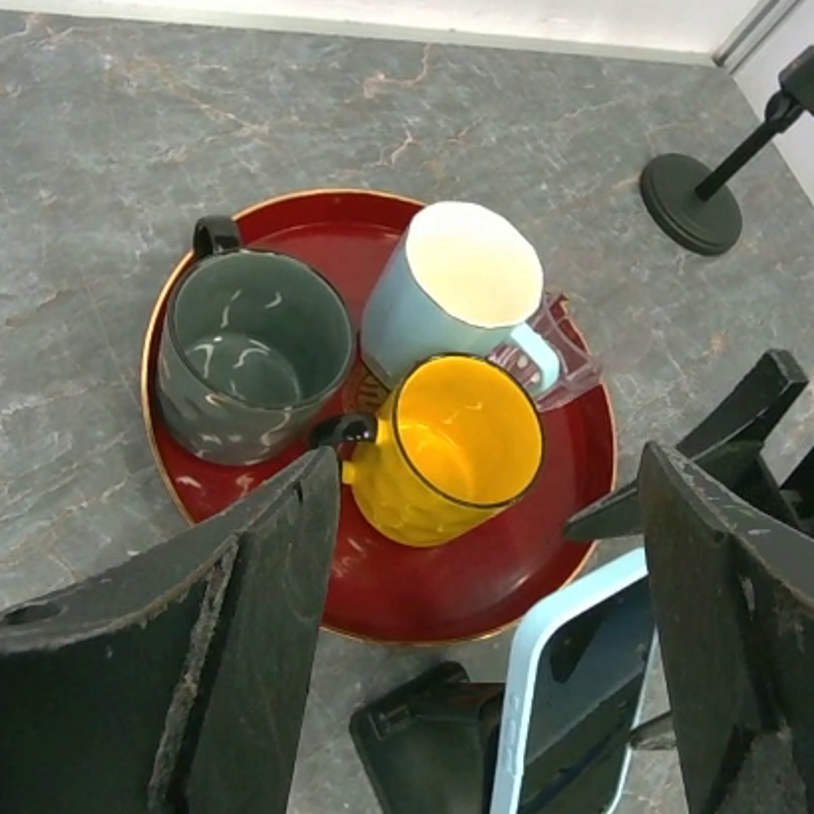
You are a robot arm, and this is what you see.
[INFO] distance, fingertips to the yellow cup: 33 cm
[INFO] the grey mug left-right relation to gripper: left
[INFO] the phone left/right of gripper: right
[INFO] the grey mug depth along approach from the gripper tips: 21 cm
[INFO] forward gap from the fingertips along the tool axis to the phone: 2 cm
